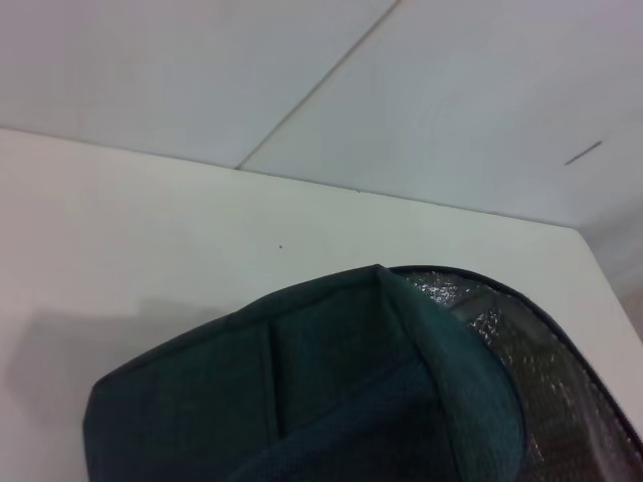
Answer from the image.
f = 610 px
The point at (x=488, y=65) — depth (cm)? Format: JSON
Answer: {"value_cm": 44.2}
how far away is the point at (x=47, y=110) from the point at (x=214, y=316)
Answer in cm. Format: JSON
Answer: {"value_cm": 15.7}
In this picture, how far from the camera is the point at (x=37, y=185) (cm)? Format: JSON
Answer: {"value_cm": 35.6}
the depth at the point at (x=47, y=110) (cm)? Format: JSON
Answer: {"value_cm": 35.8}
Let me know the depth of the point at (x=384, y=94). Answer in cm. Format: JSON
Answer: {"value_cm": 43.9}
Estimate depth: the point at (x=214, y=316). Answer in cm. Format: JSON
Answer: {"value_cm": 39.2}
For this image, determine the depth of the point at (x=193, y=224). Answer in cm. Format: JSON
Answer: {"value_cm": 42.0}
